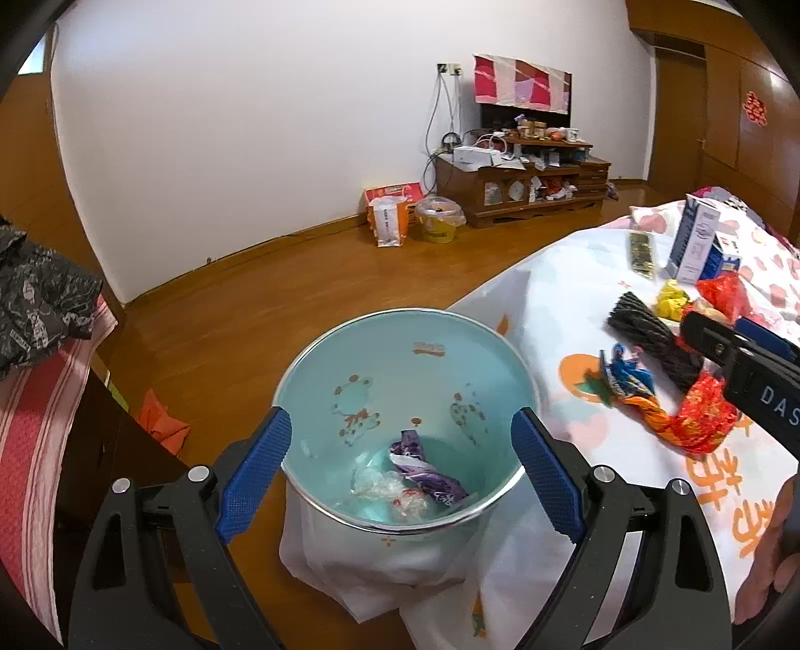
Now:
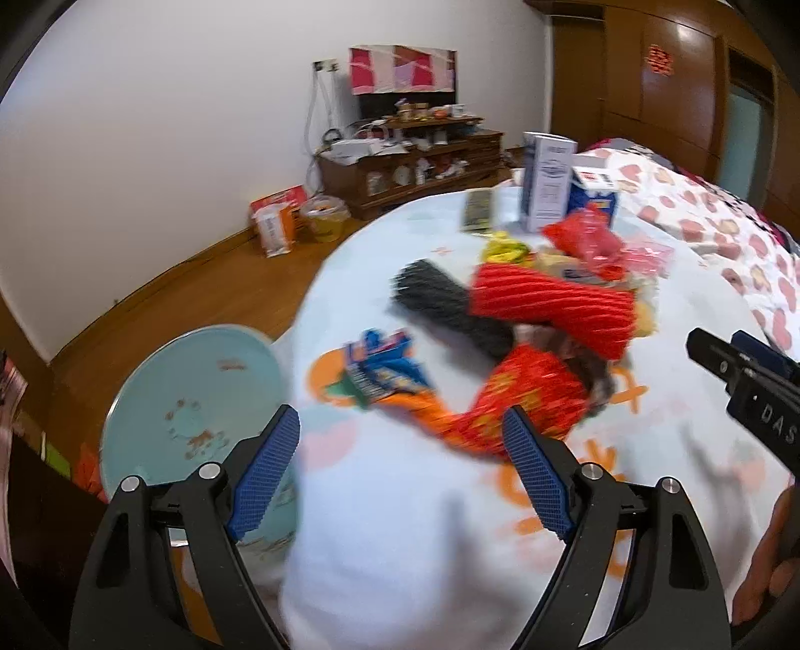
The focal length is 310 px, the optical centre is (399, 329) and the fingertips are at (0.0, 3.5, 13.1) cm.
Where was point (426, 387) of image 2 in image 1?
[653, 394]
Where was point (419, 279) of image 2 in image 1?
[634, 309]
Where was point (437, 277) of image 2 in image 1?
[645, 309]
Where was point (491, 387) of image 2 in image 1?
[690, 399]
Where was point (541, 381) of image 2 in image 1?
[720, 398]
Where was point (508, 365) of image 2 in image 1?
[698, 385]
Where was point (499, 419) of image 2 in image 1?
[696, 421]
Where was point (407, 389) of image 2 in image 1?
[645, 393]
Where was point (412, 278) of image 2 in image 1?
[628, 306]
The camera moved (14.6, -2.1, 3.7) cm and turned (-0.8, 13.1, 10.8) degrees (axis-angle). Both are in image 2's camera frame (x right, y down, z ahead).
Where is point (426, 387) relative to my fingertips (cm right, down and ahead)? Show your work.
Same point in image 1: (653, 394)
Lens distortion: too large to triangulate
Depth ≈ 18.7 cm
Right of the camera = (x - centre x) · depth / focal length = (426 - 399) · 18.7 / 310 = 1.6 cm
Down from the camera = (y - centre y) · depth / focal length = (387 - 329) · 18.7 / 310 = 3.5 cm
Offset = (right, down, depth) - fingertips = (1.6, 3.5, 18.7) - (0.0, 3.5, 13.1) = (1.6, 0.0, 5.6) cm
Between the fingers? no
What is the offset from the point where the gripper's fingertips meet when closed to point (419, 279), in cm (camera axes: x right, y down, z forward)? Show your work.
Same point in image 1: (634, 309)
Lens distortion: too large to triangulate
Depth ≈ 24.7 cm
Right of the camera = (x - centre x) · depth / focal length = (419 - 399) · 24.7 / 310 = 1.6 cm
Down from the camera = (y - centre y) · depth / focal length = (279 - 329) · 24.7 / 310 = -4.0 cm
Offset = (right, down, depth) - fingertips = (1.6, -4.0, 24.7) - (0.0, 3.5, 13.1) = (1.6, -7.5, 11.6) cm
Between the fingers? no
